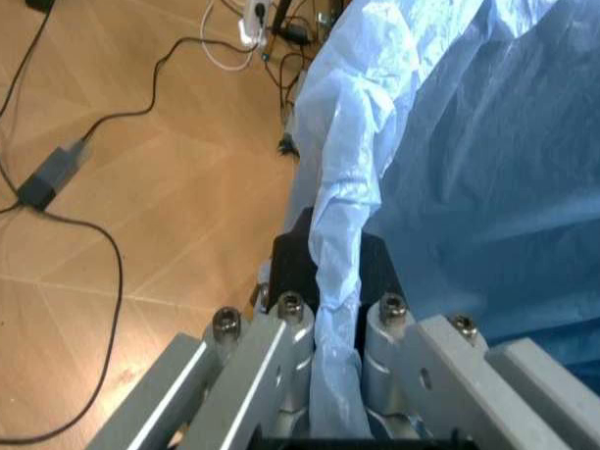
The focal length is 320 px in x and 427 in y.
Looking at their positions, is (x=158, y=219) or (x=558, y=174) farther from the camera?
(x=158, y=219)

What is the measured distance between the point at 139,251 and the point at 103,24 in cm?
62.5

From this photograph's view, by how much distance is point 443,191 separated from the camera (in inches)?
7.43

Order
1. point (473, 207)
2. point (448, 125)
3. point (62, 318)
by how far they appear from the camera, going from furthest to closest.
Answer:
point (62, 318) > point (473, 207) > point (448, 125)

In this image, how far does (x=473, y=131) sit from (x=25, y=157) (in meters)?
1.01

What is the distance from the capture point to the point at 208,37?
3.814 feet

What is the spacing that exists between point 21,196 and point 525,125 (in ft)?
3.17

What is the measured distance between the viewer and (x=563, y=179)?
0.567 feet

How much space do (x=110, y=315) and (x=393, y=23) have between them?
822 mm

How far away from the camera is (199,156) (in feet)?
3.19

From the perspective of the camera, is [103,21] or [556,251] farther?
[103,21]

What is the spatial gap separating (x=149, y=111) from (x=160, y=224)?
294 mm

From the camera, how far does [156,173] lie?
90.5 centimetres

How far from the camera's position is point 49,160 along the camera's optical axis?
2.592 feet

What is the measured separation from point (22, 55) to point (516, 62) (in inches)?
47.19

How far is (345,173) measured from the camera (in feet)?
0.30

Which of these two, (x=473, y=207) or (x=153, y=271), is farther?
(x=153, y=271)

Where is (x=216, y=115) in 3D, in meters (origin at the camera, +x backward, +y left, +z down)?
(-1.048, 0.274, -0.271)

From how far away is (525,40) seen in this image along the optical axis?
0.15m

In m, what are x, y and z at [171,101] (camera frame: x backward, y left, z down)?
(-1.009, 0.408, -0.294)

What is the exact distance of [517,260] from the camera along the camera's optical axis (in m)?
0.20

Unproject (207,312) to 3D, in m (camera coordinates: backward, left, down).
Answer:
(-0.816, 0.237, 0.169)

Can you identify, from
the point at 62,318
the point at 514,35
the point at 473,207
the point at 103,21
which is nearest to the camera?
the point at 514,35
